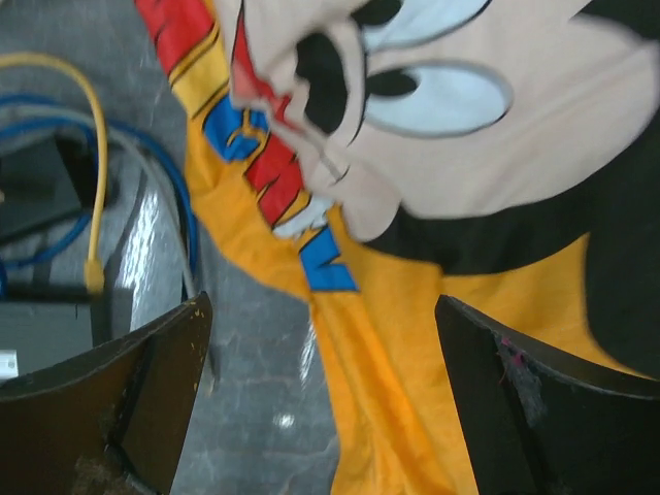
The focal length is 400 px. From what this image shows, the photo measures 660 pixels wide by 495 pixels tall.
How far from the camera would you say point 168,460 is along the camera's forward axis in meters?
0.110

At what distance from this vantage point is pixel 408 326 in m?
0.256

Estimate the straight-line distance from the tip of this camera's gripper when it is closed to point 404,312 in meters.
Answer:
0.119

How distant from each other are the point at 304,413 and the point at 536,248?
0.857 ft

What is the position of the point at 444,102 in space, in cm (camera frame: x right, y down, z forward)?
(6.1, -7.6, 20.9)

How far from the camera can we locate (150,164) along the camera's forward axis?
0.345m

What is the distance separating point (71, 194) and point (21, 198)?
4.1 centimetres

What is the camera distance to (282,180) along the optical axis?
0.333 metres

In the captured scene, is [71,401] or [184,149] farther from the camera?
[184,149]

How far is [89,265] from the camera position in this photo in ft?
1.058

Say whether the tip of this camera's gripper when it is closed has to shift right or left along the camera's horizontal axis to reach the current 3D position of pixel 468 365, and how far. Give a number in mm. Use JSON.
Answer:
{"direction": "right", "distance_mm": 43}

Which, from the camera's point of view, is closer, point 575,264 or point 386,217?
point 575,264

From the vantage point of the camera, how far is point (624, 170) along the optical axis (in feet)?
0.601

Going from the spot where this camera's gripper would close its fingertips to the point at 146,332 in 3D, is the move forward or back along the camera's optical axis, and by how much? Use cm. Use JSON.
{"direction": "back", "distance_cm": 4.4}

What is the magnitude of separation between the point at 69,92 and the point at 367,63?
10.47 inches

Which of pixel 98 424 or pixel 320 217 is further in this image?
pixel 320 217

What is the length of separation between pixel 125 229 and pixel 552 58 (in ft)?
1.087

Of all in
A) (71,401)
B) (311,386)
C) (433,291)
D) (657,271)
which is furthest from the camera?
(311,386)

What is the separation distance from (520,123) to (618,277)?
0.088 meters

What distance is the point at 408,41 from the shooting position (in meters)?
0.212

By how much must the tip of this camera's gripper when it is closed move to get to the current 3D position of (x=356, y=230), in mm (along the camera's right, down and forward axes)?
(19, -32, 102)

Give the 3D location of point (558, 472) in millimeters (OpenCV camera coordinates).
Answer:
(42, 41, 74)

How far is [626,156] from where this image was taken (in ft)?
0.597

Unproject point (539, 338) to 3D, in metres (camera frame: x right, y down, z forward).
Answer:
(0.109, 0.047, 0.207)

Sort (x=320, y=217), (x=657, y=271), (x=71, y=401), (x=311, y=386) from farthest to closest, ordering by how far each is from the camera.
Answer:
(x=311, y=386) > (x=320, y=217) > (x=657, y=271) > (x=71, y=401)

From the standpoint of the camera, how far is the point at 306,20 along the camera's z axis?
0.743ft

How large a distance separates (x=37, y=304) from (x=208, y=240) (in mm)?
137
